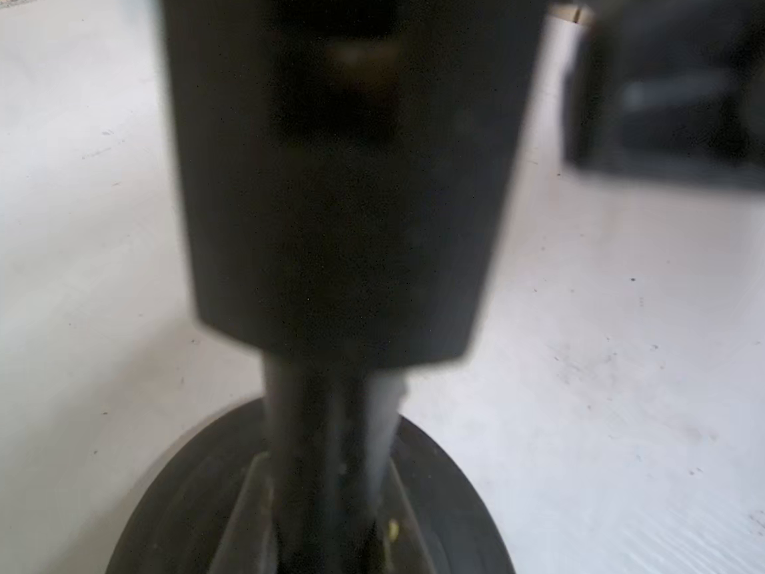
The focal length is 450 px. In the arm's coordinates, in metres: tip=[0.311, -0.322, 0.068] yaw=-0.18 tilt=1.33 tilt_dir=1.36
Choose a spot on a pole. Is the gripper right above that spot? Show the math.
Pole: at (326, 451)
Where the gripper would land: (307, 562)
Error right in the image ~ -0.004 m
Error up in the image ~ -0.017 m, ignoring height (the point only appears above the landing spot because of the viewpoint)
Image right, in the arm's axes = (cos(yaw), sin(yaw)) = (cos(-0.18), sin(-0.18)) = (0.984, -0.179)
Image up, in the arm's axes = (-sin(yaw), cos(yaw)) = (0.179, 0.984)
Move = error right * image right + error up * image up = -0.004 * (0.984, -0.179) + (-0.017) * (0.179, 0.984) = (-0.007, -0.016) m
Target = tip + move = (0.311, -0.322) + (-0.007, -0.016) = (0.304, -0.338) m
Distance to move = sqrt((-0.007)**2 + (-0.016)**2) = 0.017 m
Lined up (within 0.02 m)? 0.017 < 0.02, so yes
